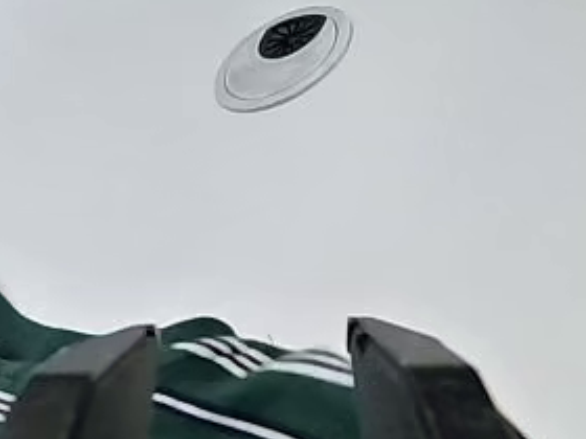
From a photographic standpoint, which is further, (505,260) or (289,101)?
(289,101)

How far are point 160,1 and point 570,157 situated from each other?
0.32 m

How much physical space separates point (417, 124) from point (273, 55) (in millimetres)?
115

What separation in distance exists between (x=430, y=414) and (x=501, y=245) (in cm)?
15.4

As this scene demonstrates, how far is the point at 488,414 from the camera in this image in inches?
2.75

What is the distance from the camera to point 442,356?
8.0 centimetres

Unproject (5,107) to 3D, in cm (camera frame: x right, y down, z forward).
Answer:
(-20.2, -7.8, 44.8)

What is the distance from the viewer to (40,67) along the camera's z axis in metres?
0.46

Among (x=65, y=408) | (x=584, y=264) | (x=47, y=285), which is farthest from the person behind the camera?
(x=47, y=285)

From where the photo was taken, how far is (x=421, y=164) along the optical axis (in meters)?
0.25

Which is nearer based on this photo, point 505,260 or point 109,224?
point 505,260

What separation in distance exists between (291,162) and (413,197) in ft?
0.22

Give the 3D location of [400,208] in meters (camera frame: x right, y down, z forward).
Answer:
(0.041, -0.004, 0.243)

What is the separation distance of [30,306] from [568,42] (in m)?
0.26

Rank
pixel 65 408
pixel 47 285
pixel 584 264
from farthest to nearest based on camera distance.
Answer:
pixel 47 285, pixel 584 264, pixel 65 408

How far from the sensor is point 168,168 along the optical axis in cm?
32.5

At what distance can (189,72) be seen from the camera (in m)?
0.38

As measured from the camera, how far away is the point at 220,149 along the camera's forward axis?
317 mm

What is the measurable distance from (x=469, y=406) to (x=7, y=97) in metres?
0.46

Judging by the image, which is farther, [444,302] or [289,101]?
[289,101]

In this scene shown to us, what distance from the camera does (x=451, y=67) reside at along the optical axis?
0.933ft

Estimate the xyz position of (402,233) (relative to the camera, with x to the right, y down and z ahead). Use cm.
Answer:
(4.0, 0.5, 23.5)

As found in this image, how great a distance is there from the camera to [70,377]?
0.07 meters
